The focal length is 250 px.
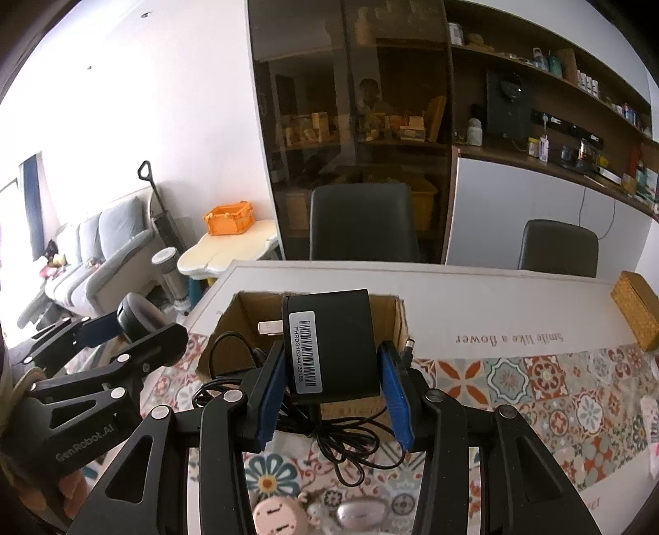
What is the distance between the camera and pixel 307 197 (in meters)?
1.241

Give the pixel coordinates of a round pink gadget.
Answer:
(274, 515)

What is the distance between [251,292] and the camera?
1.145ft

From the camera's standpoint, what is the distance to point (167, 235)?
5.113 ft

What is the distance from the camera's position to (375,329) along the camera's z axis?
34.1 centimetres

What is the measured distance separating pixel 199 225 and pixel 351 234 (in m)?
1.430

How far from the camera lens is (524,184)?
0.775 metres

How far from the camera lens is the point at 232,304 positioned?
33.5 centimetres

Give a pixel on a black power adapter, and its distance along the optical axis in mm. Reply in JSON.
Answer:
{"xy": [332, 346], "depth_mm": 107}

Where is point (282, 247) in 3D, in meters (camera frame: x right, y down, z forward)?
(-0.276, -0.193, 1.350)

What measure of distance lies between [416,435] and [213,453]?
5.6 cm

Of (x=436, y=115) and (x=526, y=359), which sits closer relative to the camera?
(x=526, y=359)

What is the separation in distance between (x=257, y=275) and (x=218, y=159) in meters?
1.254

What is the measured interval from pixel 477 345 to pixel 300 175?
1087mm

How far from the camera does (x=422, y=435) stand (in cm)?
6.1

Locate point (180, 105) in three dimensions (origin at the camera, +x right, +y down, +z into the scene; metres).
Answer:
(-1.078, -1.253, 1.210)

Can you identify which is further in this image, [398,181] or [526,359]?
[398,181]

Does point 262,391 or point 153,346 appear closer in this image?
point 262,391

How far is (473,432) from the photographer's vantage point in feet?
0.199
